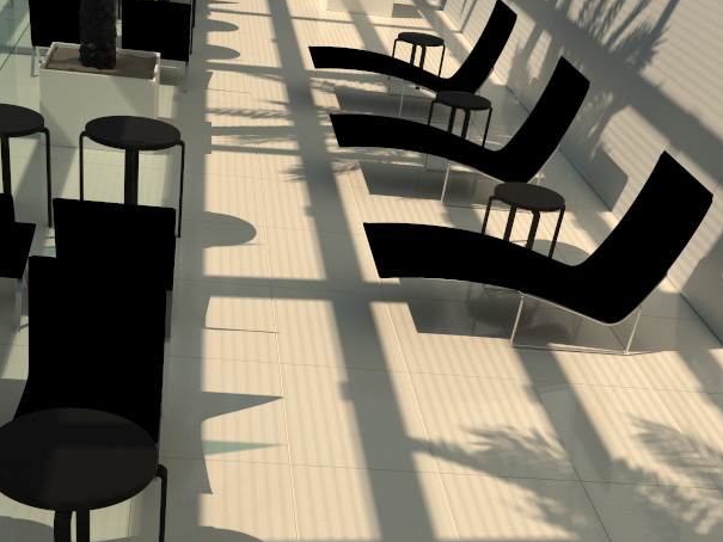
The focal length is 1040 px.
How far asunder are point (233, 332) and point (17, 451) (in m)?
2.95

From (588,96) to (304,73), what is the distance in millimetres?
3525

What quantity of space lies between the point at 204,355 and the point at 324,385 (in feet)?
2.57

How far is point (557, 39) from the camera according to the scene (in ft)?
42.1

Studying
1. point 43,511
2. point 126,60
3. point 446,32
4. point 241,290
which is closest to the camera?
point 43,511

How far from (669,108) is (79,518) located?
274 inches

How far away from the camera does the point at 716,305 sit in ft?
26.3

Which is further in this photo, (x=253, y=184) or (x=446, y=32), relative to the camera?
(x=446, y=32)

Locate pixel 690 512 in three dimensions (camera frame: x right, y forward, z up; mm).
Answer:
(1802, 5668, -1308)

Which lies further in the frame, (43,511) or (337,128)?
(337,128)

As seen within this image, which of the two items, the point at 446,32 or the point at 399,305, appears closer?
the point at 399,305

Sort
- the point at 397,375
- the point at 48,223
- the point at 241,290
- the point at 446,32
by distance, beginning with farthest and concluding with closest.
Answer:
the point at 446,32 > the point at 48,223 > the point at 241,290 > the point at 397,375

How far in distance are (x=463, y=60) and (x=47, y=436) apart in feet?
38.5

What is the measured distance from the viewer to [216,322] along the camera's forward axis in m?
6.95

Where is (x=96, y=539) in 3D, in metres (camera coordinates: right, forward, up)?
(-1.25, 4.71, -1.23)

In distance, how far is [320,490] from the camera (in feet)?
17.6

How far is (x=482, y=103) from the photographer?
1096 centimetres

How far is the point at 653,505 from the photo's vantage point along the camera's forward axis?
5681 millimetres

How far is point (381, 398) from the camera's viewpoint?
250 inches

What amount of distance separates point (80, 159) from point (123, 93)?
74.2 inches

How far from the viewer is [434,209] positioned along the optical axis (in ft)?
31.3

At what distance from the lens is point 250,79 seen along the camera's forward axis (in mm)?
12671

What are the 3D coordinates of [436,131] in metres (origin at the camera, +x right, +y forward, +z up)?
(0.68, 10.20, 1.24)
